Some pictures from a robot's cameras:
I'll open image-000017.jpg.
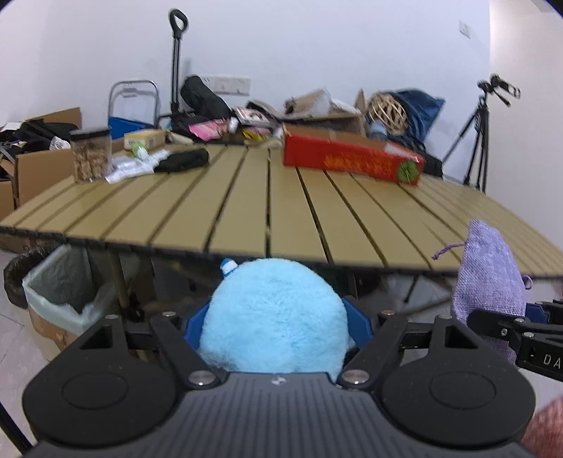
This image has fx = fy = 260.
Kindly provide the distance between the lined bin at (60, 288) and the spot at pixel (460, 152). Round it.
About 191cm
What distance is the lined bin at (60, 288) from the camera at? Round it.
About 42cm
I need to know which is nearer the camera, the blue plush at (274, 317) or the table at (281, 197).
The blue plush
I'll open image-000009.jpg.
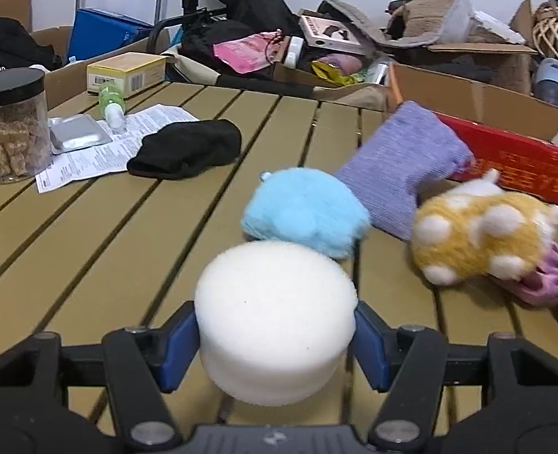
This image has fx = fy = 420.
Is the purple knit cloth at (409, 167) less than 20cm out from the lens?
Nope
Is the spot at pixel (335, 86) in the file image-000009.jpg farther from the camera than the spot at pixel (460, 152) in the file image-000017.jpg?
Nope
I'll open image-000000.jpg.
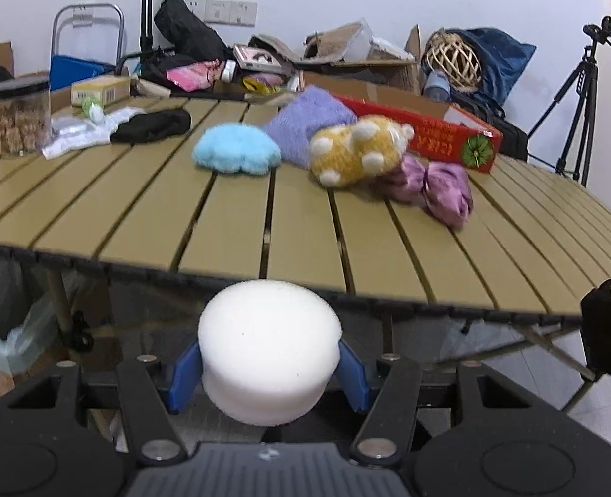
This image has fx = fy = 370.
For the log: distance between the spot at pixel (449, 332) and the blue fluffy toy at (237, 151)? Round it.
About 84cm
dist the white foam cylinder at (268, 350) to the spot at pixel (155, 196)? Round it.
About 24cm
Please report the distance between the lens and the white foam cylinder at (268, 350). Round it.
About 13cm
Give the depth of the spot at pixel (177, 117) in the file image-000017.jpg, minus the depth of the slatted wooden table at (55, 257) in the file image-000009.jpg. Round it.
61cm
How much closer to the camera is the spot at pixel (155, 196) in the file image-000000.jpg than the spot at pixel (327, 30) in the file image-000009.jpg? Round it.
43cm
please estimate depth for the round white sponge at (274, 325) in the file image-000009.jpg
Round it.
About 13cm
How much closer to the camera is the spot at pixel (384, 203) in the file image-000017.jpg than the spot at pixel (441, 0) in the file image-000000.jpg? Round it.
60cm
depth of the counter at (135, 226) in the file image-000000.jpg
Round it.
About 27cm
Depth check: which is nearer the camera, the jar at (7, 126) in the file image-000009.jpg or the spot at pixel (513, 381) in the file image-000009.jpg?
The spot at pixel (513, 381) in the file image-000009.jpg
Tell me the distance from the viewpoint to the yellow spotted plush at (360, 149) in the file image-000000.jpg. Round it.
About 34cm
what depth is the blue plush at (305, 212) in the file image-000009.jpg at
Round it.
About 29cm
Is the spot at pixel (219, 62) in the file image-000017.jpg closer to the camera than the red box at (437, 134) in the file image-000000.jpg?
Nope
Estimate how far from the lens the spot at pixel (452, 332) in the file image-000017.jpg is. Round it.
About 8cm
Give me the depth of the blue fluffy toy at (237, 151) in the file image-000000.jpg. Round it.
About 37cm
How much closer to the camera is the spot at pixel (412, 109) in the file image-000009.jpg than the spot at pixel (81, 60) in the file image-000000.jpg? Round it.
59cm
